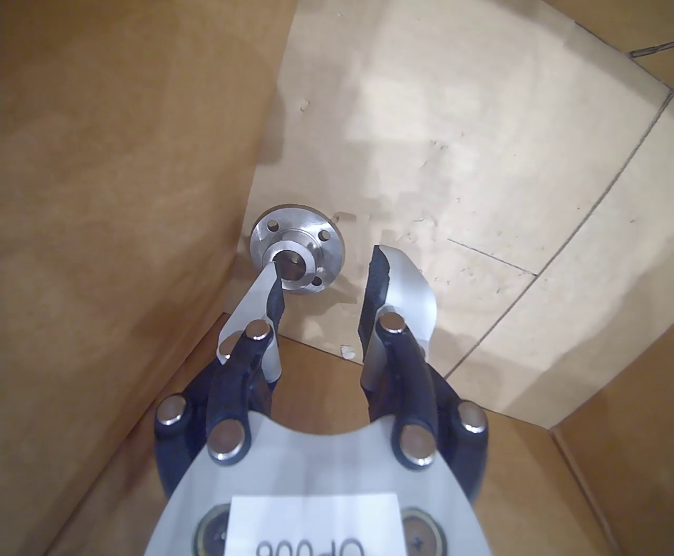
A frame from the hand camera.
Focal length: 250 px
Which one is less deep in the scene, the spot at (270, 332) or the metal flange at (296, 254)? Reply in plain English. When the spot at (270, 332) and the metal flange at (296, 254) are compared by distance to the camera, the closer is the spot at (270, 332).
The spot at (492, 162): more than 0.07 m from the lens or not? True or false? true
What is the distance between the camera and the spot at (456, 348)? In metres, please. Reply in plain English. The depth of the spot at (456, 348) is 0.173 m.
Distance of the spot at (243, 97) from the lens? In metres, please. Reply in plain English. The z-distance from the camera to the spot at (243, 97) is 0.095 m.
